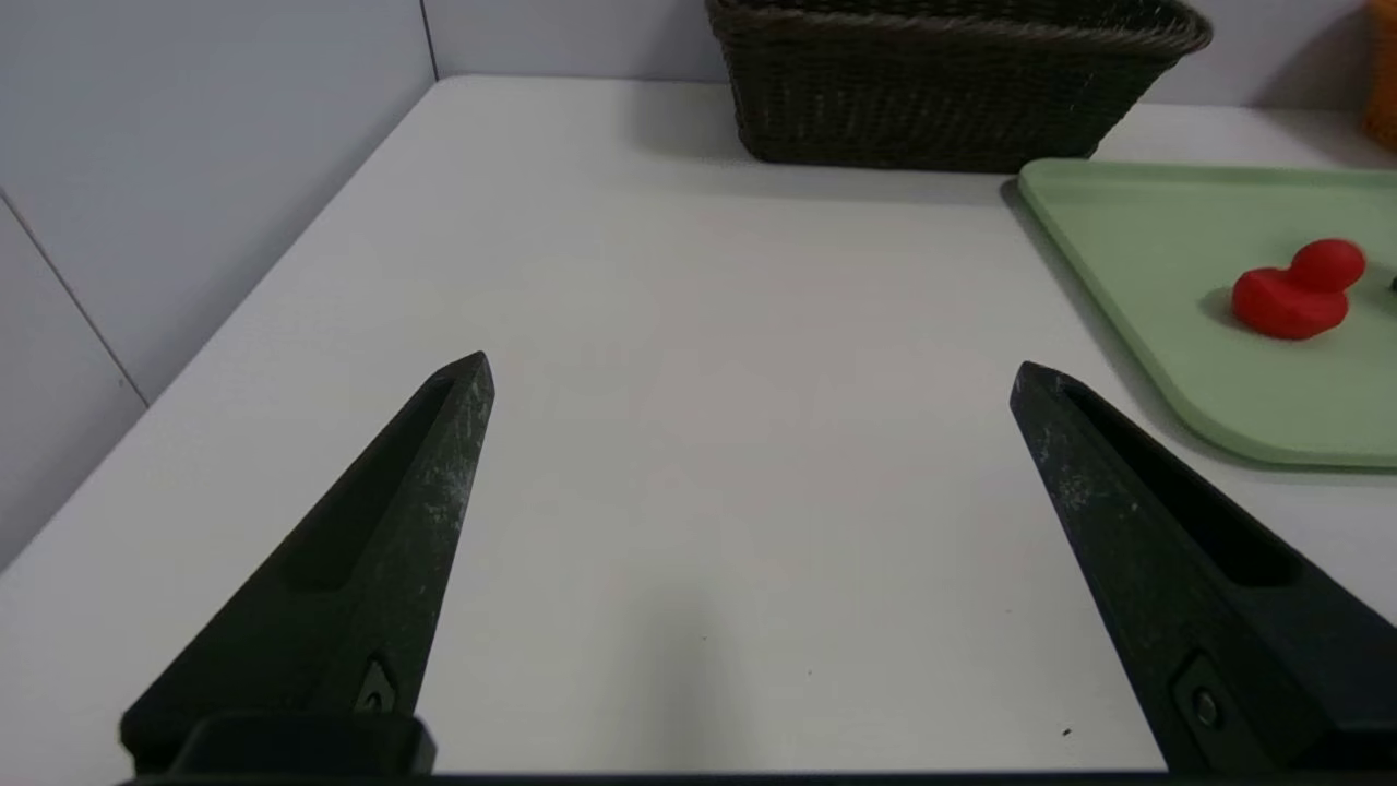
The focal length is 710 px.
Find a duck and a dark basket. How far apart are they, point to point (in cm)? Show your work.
Duck: at (1297, 293), depth ~ 33.0 cm
Dark basket: at (951, 94), depth ~ 42.1 cm
Offset across the image ~ 18.7 cm
Depth offset = 42.1 - 33.0 = 9.1 cm
Straight-line distance = sqrt(offset across the image**2 + depth offset**2) = sqrt(18.7**2 + 9.1**2) = 20.8 cm
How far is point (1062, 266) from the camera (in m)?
0.387
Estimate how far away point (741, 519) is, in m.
0.251
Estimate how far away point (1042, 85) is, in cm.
41.2
